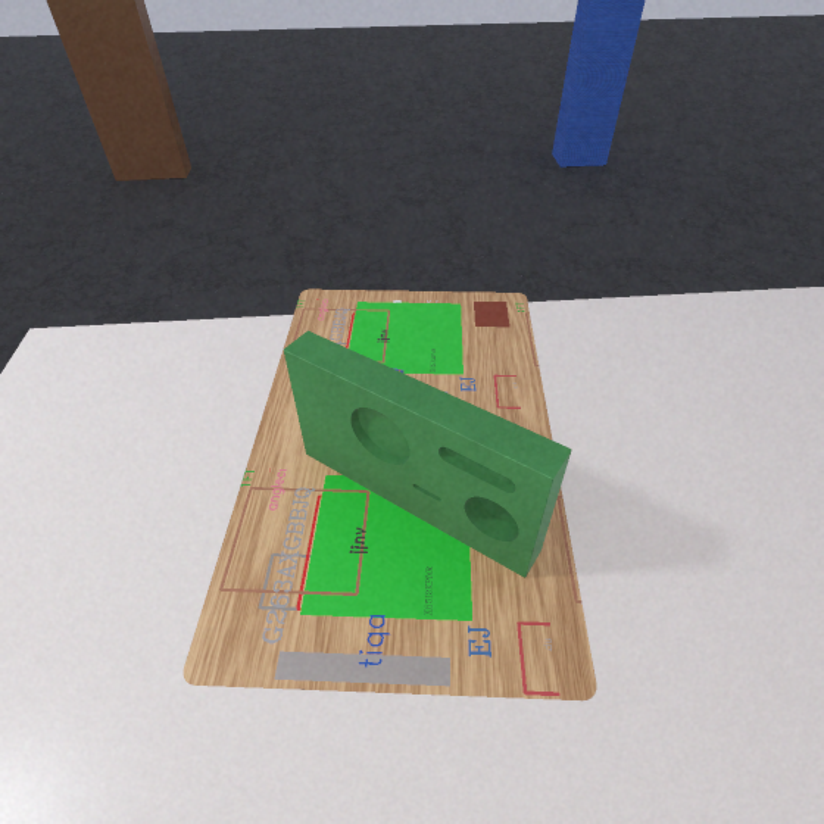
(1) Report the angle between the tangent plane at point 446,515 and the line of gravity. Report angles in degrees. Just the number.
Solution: 0
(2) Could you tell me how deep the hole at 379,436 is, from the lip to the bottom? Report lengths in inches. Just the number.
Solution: 0.3
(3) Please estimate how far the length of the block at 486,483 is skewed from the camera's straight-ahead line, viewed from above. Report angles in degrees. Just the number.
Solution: 56
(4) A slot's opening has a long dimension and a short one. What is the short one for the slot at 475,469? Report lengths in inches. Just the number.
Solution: 0.5
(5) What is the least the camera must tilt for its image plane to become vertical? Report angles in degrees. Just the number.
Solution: 46
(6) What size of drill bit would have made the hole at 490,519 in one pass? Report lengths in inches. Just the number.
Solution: 1.4
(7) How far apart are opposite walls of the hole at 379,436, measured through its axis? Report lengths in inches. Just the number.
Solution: 1.8
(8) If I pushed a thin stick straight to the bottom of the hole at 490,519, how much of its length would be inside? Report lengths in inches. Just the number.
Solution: 0.6
